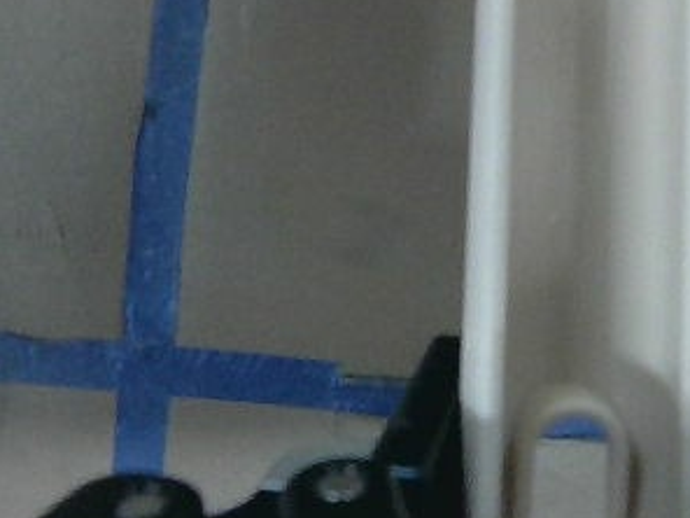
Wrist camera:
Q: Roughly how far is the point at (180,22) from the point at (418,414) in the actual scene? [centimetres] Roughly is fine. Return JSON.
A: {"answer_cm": 11}
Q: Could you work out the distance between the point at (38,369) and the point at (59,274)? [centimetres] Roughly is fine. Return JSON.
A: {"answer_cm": 2}
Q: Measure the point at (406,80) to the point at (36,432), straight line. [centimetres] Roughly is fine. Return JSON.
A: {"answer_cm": 10}
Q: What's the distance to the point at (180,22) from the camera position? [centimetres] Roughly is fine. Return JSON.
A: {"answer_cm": 21}
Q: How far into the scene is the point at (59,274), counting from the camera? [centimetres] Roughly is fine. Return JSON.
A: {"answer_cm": 22}
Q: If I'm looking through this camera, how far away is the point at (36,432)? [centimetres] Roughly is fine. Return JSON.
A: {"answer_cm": 23}
